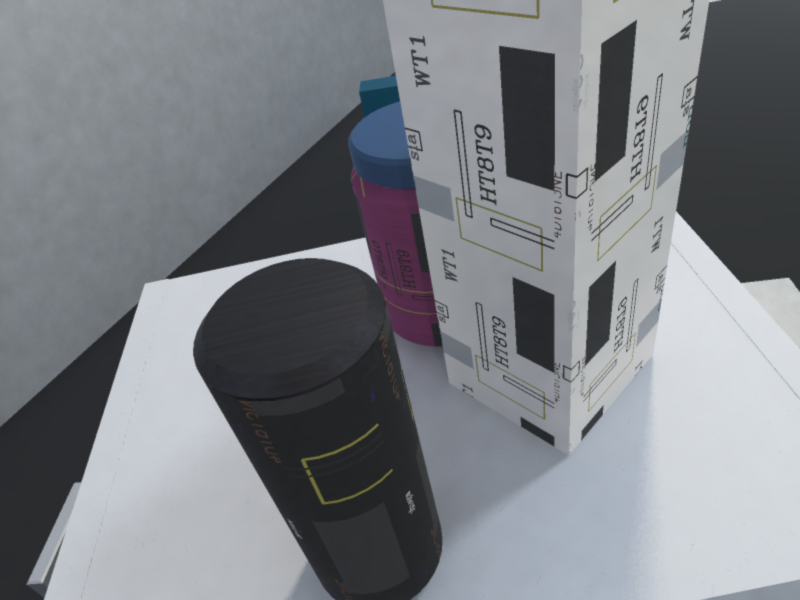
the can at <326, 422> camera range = 0.15 metres
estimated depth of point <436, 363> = 0.32 metres
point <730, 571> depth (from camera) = 0.22 metres
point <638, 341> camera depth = 0.27 metres
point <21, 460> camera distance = 2.22 metres
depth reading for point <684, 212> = 2.65 metres
